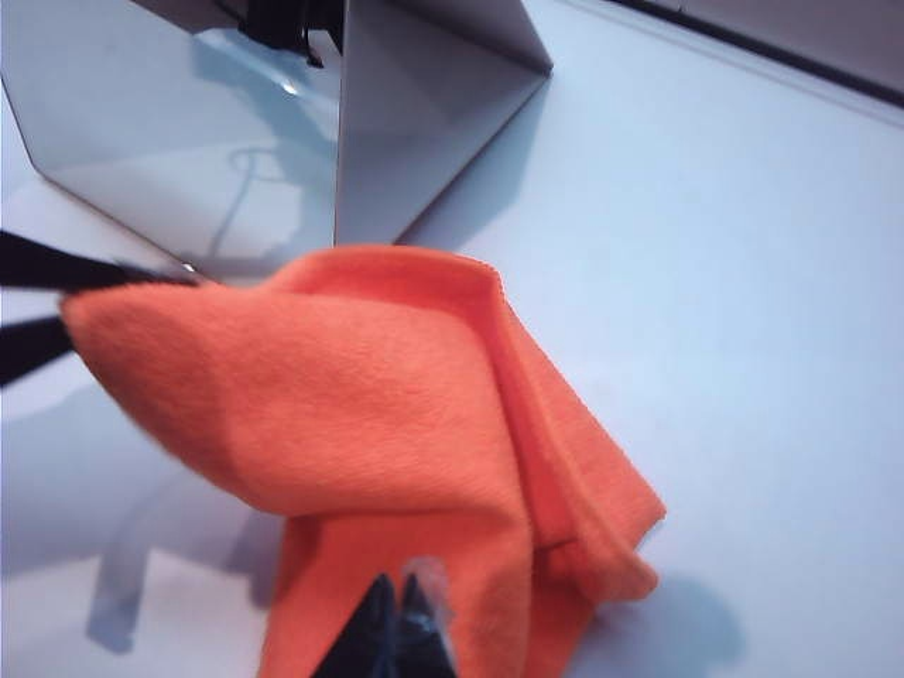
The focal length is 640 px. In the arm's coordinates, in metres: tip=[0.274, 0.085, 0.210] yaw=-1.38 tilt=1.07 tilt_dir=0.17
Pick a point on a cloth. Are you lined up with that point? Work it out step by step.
Cloth: pixel (365, 394)
Going straight down, the gripper lands at: (423, 661)
Offset right in the picture: about -0.019 m
Offset up in the picture: about 0.068 m
Picture right, in the arm's axes = (cos(yaw), sin(yaw)) = (cos(-1.38), sin(-1.38)) = (0.190, -0.982)
Picture up, in the arm's axes = (-sin(yaw), cos(yaw)) = (0.982, 0.190)
Move = offset right * picture right + offset up * picture up = -0.019 * (0.190, -0.982) + 0.068 * (0.982, 0.190) = (0.063, 0.032) m
Goal = tip + move = (0.274, 0.085) + (0.063, 0.032) = (0.337, 0.117) m
Length of the move = sqrt(0.063^2 + 0.032^2) = 0.071 m
Lined up (within 0.02 m)? 0.071 >= 0.02, so no
